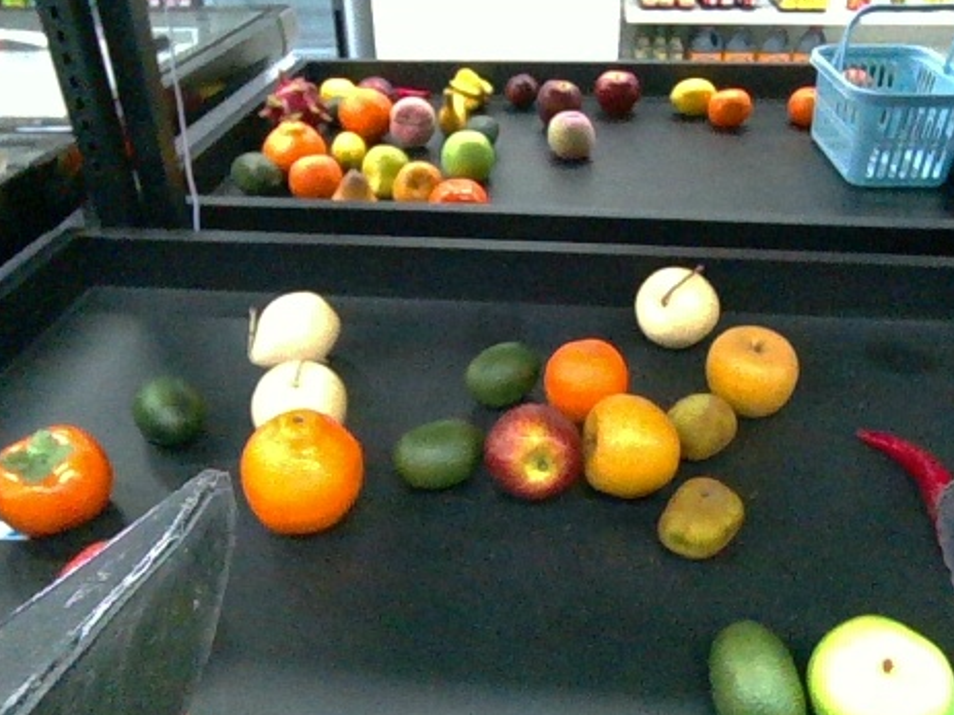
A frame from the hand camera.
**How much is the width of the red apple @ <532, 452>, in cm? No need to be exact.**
approximately 8cm

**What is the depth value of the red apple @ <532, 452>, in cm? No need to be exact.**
approximately 66cm

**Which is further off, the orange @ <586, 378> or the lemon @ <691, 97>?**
the lemon

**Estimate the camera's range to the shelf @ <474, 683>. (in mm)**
approximately 549mm

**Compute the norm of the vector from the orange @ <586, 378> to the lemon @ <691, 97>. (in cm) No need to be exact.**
approximately 105cm

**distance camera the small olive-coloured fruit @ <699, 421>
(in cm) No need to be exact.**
approximately 73cm

